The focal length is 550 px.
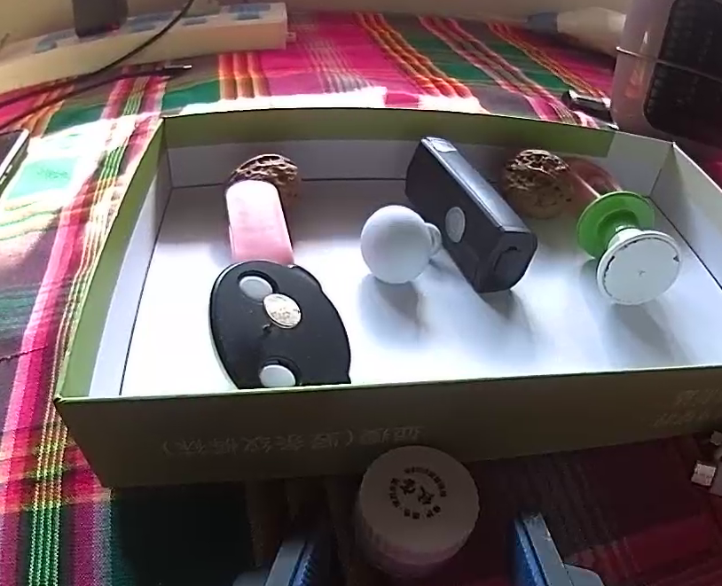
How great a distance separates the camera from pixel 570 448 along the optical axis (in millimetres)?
137

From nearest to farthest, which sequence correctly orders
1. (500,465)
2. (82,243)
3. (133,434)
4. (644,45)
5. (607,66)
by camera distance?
1. (133,434)
2. (500,465)
3. (82,243)
4. (644,45)
5. (607,66)

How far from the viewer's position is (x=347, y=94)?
1.039ft

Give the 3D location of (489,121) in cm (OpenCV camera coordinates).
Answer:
(5.3, -7.6, 22.5)

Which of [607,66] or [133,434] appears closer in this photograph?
[133,434]

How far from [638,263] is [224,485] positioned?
0.153 m

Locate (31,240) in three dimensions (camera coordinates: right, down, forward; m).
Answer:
(-0.140, -0.028, 0.203)

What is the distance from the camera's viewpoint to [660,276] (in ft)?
0.590

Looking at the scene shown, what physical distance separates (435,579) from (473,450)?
0.109 ft

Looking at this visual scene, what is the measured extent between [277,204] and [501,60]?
0.335 metres

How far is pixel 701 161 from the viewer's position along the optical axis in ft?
1.046

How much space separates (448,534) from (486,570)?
0.022m

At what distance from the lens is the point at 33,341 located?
0.526 feet

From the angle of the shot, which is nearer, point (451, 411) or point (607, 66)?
point (451, 411)

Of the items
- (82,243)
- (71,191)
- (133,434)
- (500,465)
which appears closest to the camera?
(133,434)

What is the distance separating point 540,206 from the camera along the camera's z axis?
21.4 centimetres

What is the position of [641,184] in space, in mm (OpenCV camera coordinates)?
(141, -61, 252)

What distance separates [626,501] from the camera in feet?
0.428

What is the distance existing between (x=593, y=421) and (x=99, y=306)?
132 millimetres

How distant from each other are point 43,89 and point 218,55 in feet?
0.449

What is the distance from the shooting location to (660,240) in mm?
170

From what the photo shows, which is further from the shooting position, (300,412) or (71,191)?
(71,191)

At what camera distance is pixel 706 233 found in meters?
0.215
